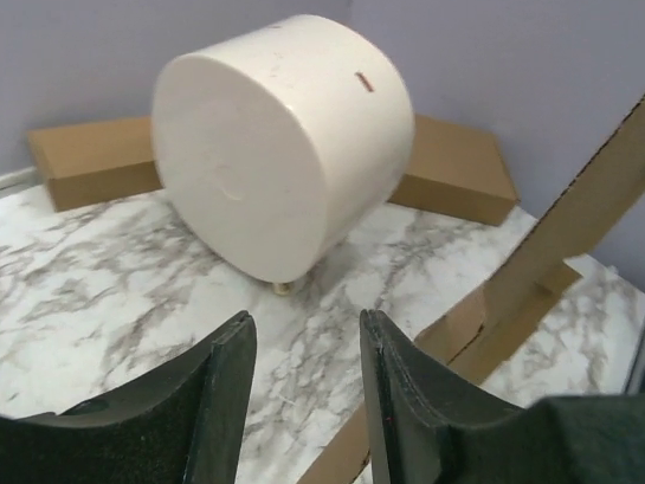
Weighing the spot at (200, 451) against the spot at (279, 356) for camera distance, the nearer is the spot at (200, 451).
In this image, the spot at (541, 62) is behind the spot at (339, 36) by roughly 27.3 centimetres.
Looking through the camera, the spot at (141, 303) is about 49.7 centimetres away.
The depth at the spot at (504, 204) is 72.3 centimetres.
From where the picture was taken, the spot at (371, 79) is about 45.2 centimetres away.
The distance separating the spot at (504, 204) and the spot at (279, 356) is roughly 44.1 centimetres.
The spot at (541, 62) and the spot at (141, 303) are 69.6 centimetres apart.
